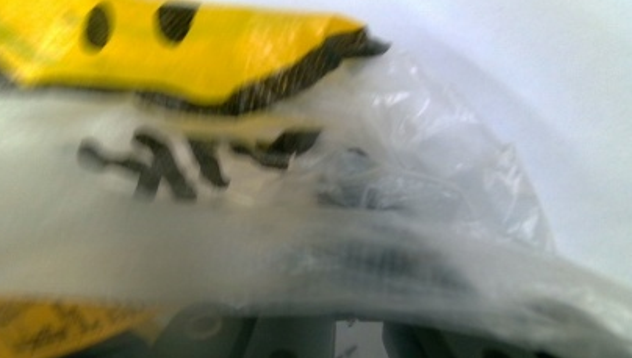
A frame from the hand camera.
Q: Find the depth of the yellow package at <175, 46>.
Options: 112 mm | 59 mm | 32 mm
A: 112 mm
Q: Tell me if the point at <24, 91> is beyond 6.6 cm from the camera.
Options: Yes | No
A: Yes
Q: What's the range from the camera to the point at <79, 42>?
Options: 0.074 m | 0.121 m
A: 0.121 m
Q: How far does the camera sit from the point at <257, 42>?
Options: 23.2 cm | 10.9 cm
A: 10.9 cm
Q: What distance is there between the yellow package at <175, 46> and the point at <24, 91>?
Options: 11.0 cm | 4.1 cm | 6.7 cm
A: 6.7 cm
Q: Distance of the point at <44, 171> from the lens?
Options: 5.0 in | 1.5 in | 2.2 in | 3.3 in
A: 5.0 in
